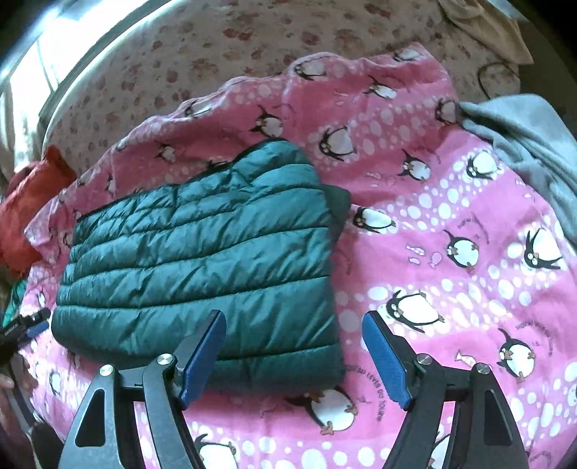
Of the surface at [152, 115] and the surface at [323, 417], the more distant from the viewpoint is the surface at [152, 115].
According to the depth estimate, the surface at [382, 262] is 22.1 cm from the camera.
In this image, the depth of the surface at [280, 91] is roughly 26.5 cm.
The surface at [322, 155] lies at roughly 29.5 cm from the camera.
